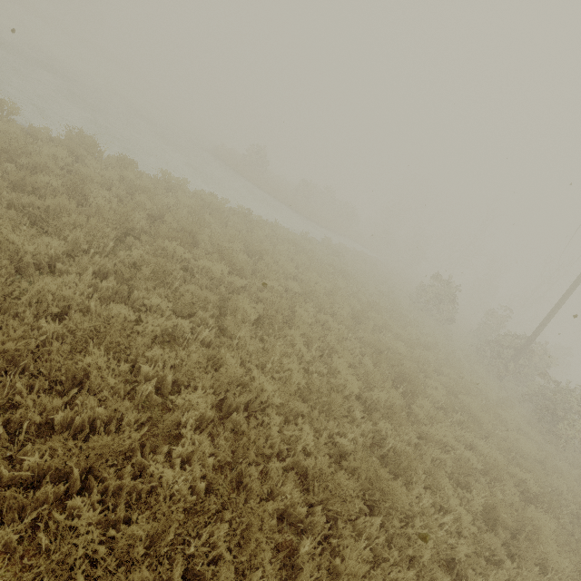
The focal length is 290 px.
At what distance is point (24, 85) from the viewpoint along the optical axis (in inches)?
485

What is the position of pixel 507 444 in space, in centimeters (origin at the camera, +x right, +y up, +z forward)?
(607, -432, 815)

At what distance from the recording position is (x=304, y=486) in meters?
4.14

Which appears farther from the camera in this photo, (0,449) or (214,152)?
(214,152)

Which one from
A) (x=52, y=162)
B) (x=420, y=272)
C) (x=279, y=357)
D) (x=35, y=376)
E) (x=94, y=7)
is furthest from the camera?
(x=94, y=7)

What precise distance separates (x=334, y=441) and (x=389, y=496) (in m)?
1.16

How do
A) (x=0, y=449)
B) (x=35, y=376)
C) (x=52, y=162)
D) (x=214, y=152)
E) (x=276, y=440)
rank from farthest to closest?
(x=214, y=152), (x=52, y=162), (x=276, y=440), (x=35, y=376), (x=0, y=449)

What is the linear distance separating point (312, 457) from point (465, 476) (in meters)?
3.92

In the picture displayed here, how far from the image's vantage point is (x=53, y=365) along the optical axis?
3.31 metres

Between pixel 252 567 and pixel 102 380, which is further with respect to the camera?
pixel 102 380

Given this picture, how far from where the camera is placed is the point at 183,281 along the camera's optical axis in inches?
246

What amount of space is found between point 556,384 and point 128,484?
16.5m

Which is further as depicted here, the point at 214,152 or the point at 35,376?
the point at 214,152

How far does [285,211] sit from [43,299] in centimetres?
2060

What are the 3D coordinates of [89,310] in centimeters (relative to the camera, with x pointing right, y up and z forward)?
(-304, -31, 439)

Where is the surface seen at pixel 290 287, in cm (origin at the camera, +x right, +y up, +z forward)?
(-1, 10, 912)

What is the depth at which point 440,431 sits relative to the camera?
20.9 feet

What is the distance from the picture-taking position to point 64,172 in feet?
22.7

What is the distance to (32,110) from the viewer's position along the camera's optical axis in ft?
34.9

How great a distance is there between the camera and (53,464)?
253 cm

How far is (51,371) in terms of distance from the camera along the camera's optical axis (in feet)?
11.0

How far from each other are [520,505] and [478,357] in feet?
33.1
